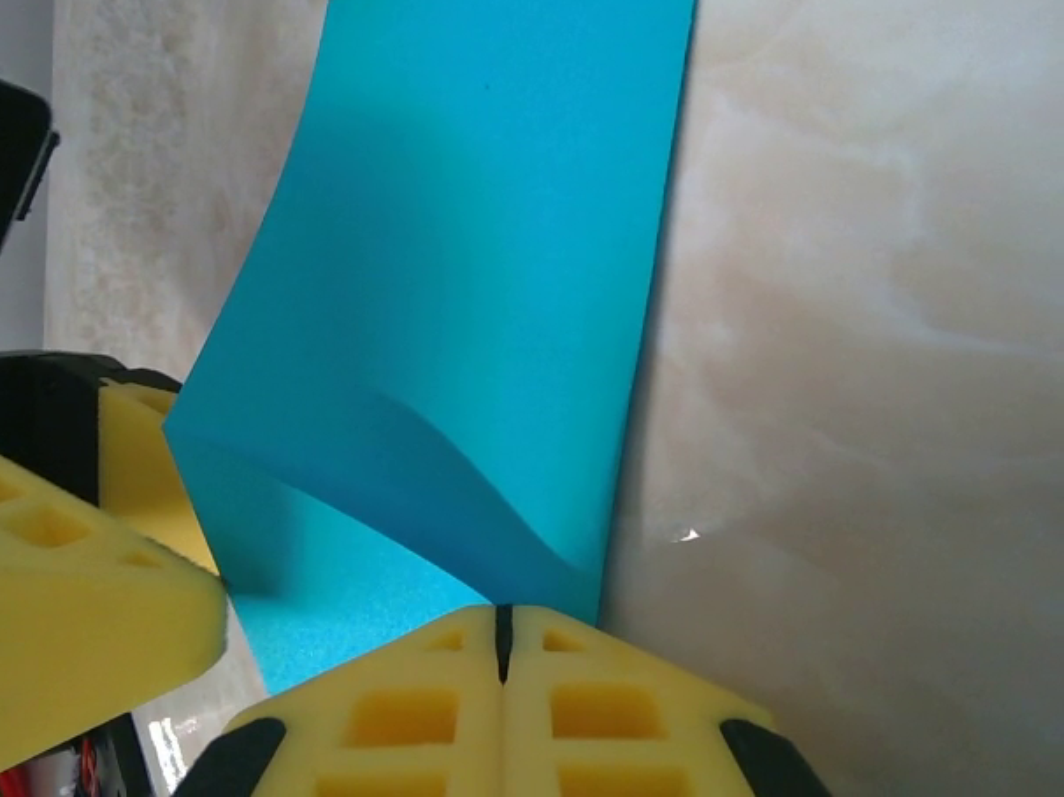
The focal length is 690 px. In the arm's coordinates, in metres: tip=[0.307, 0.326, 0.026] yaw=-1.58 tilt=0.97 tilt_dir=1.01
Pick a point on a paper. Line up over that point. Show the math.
Paper: at (485, 271)
Going straight down, the gripper lands at: (569, 624)
Error right in the picture ≈ -0.017 m
Error up in the picture ≈ 0.053 m
Picture right, in the arm's axes = (cos(yaw), sin(yaw)) = (cos(-1.58), sin(-1.58)) = (-0.009, -1.000)
Picture up, in the arm's axes = (-sin(yaw), cos(yaw)) = (1.000, -0.009)
Move = error right × picture right + error up × picture up = -0.017 × (-0.009, -1.000) + 0.053 × (1.000, -0.009) = (0.053, 0.017) m
New position = tip + move = (0.307, 0.326) + (0.053, 0.017) = (0.360, 0.343) m
Length of the move = √(0.053² + 0.017²) = 0.056 m
Already lined up (within 0.02 m)? 0.056 ≥ 0.02, so no
